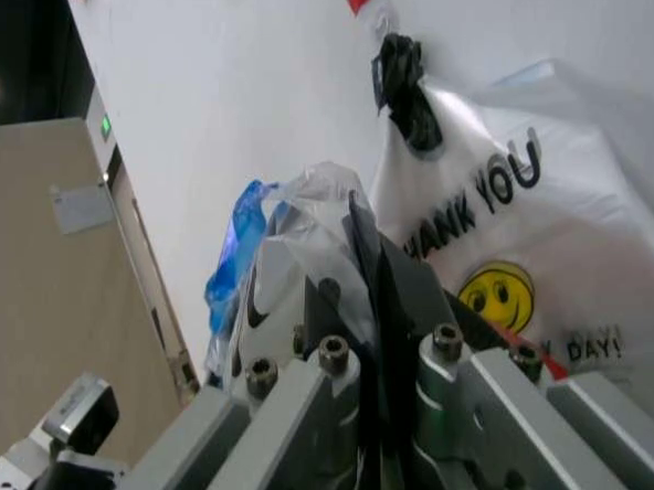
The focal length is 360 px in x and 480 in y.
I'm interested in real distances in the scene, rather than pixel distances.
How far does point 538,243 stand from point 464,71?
16.6cm

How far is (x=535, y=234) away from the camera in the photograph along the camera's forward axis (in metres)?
0.333

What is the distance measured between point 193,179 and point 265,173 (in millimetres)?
229

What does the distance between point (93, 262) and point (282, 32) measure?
1.953 metres

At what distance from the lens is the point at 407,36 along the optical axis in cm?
42.8

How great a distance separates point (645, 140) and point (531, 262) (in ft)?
0.391

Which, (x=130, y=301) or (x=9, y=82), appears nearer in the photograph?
(x=130, y=301)

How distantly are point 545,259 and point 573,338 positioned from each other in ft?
0.202

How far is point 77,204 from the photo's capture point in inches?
81.03

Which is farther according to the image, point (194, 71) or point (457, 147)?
point (194, 71)

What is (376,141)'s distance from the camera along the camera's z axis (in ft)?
1.614

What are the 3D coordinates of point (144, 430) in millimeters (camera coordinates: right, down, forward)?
(-992, 755, 1901)

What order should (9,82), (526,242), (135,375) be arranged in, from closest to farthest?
(526,242) < (135,375) < (9,82)

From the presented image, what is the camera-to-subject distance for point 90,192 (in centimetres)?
212.5

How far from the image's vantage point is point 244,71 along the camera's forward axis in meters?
0.626

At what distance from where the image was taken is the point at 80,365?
1814 millimetres

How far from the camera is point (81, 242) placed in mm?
2002

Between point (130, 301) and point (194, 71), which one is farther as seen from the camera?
point (130, 301)

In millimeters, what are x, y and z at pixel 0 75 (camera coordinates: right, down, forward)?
(-3297, -1282, 3565)

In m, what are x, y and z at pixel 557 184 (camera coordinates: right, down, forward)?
(0.193, -0.038, 0.304)

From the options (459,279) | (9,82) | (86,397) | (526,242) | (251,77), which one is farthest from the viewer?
(9,82)

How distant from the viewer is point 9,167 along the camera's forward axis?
6.179 feet

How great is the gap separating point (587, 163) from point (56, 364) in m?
2.187
